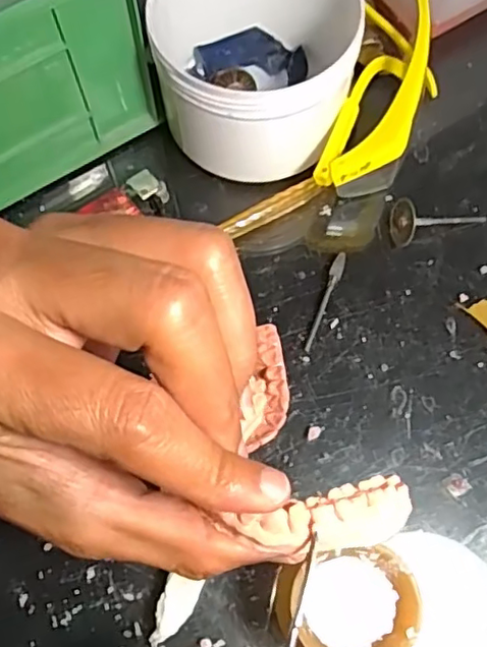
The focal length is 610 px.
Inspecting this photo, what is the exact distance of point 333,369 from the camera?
279mm

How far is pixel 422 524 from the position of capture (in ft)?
0.82

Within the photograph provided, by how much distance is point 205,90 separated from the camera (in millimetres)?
266

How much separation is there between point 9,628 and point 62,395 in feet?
0.54

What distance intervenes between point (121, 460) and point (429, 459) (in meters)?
0.17

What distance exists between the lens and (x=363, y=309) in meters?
0.29

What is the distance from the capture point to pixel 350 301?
29.1 centimetres

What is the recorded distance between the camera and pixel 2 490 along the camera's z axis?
0.519 ft

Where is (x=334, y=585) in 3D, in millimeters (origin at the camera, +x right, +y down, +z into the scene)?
(32, 95, 208)

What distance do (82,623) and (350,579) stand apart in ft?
0.36

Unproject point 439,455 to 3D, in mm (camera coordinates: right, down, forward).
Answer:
(86, 60, 262)

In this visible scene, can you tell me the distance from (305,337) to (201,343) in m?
0.15

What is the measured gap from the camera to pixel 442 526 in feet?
0.82

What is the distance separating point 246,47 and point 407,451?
0.737 feet

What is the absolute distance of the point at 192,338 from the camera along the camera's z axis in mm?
134

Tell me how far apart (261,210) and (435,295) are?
92 millimetres

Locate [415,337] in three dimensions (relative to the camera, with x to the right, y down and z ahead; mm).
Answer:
(80, 9, 285)

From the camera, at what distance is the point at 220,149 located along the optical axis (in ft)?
1.11
